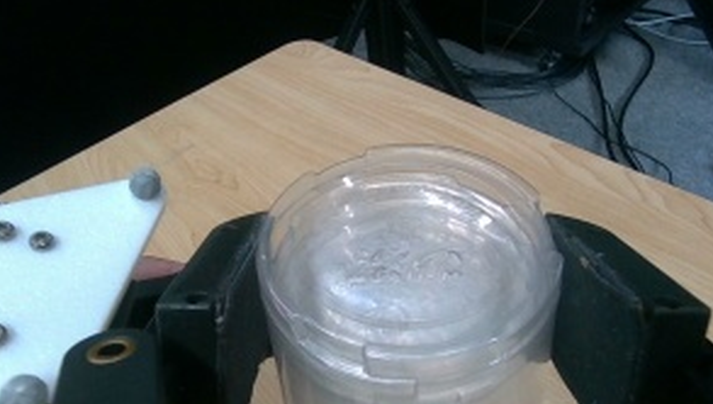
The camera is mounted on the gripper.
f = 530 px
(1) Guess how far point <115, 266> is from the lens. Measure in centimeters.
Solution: Roughly 10.9cm
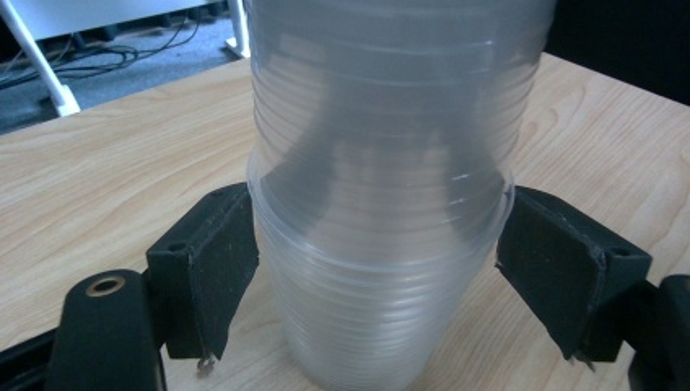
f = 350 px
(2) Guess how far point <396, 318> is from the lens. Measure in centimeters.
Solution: Roughly 9.5cm
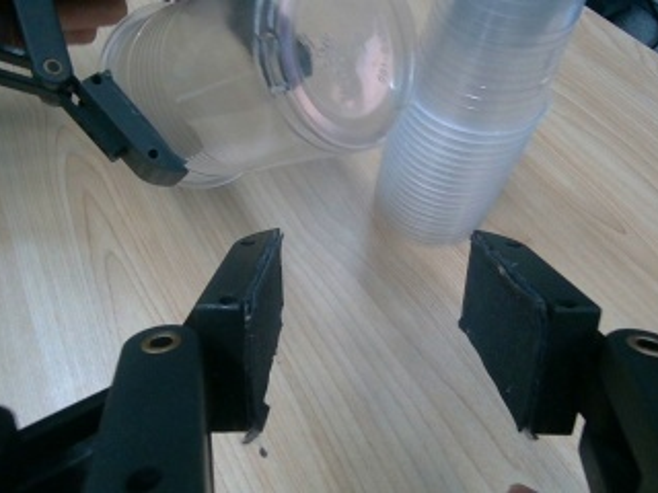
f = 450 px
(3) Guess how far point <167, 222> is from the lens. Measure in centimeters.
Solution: Roughly 27.1cm
